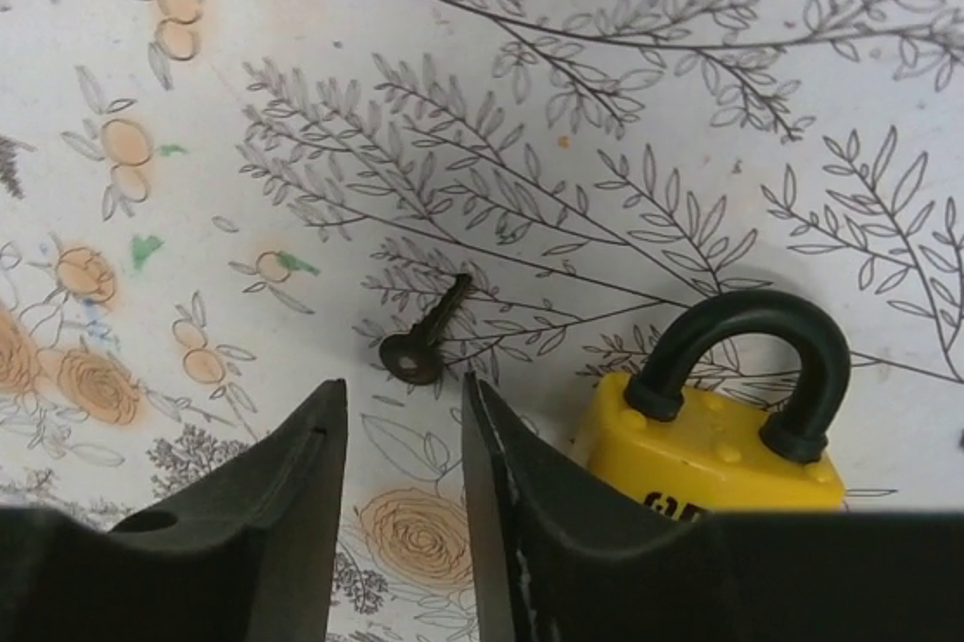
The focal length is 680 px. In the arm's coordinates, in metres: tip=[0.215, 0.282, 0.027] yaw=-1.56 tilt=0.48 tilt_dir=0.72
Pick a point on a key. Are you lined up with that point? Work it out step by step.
Key: pixel (407, 353)
Going straight down, the gripper lands at: (419, 370)
Error right in the picture ≈ -0.003 m
Error up in the picture ≈ 0.004 m
Picture right, in the arm's axes = (cos(yaw), sin(yaw)) = (cos(-1.56), sin(-1.56)) = (0.011, -1.000)
Picture up, in the arm's axes = (-sin(yaw), cos(yaw)) = (1.000, 0.011)
Move = error right * picture right + error up * picture up = -0.003 * (0.011, -1.000) + 0.004 * (1.000, 0.011) = (0.004, 0.003) m
New position = tip + move = (0.215, 0.282) + (0.004, 0.003) = (0.219, 0.285) m
Length of the move = sqrt(0.004^2 + 0.003^2) = 0.005 m
Lined up (within 0.02 m)? 0.005 < 0.02, so yes
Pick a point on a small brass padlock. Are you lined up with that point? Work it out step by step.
Small brass padlock: pixel (689, 452)
Going straight down, the gripper lands at: (419, 370)
Error right in the picture ≈ 0.057 m
Error up in the picture ≈ 0.009 m (measured in the arm's xy plane; from this camera angle, the point appears below the landing spot)
Picture right, in the arm's axes = (cos(yaw), sin(yaw)) = (cos(-1.56), sin(-1.56)) = (0.011, -1.000)
Picture up, in the arm's axes = (-sin(yaw), cos(yaw)) = (1.000, 0.011)
Move = error right * picture right + error up * picture up = 0.057 * (0.011, -1.000) + 0.009 * (1.000, 0.011) = (0.010, -0.057) m
New position = tip + move = (0.215, 0.282) + (0.010, -0.057) = (0.225, 0.225) m
Length of the move = sqrt(0.010^2 + (-0.057)^2) = 0.058 m
Lined up (within 0.02 m)? 0.058 >= 0.02, so no
